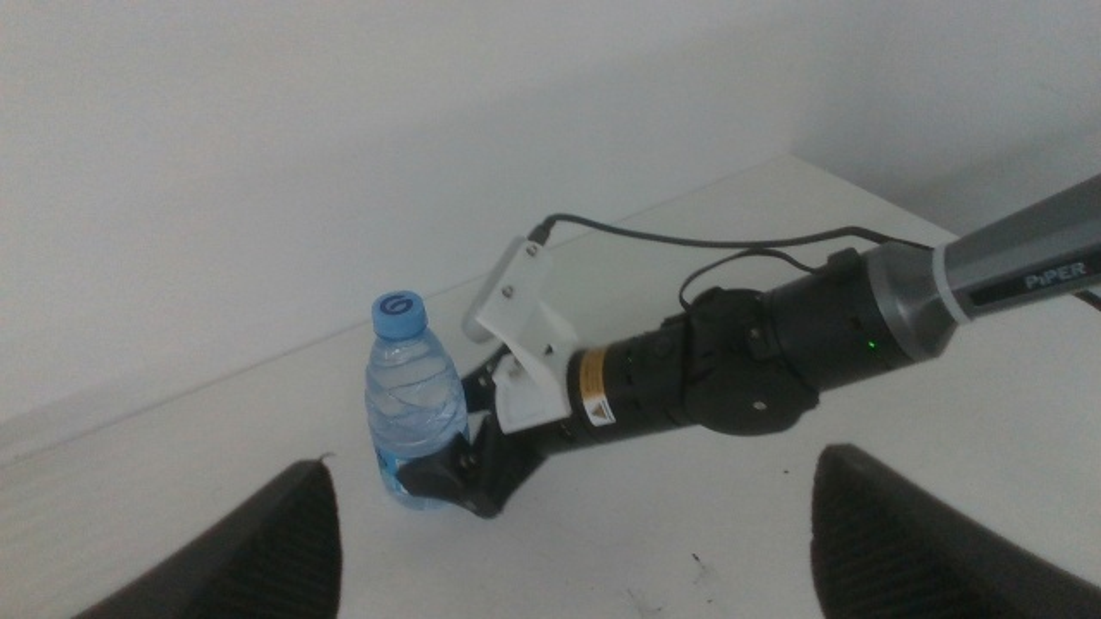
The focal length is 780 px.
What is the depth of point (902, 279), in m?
0.337
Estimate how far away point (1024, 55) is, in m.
0.813
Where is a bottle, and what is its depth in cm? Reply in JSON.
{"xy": [415, 398], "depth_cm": 48.0}
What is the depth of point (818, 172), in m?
0.893
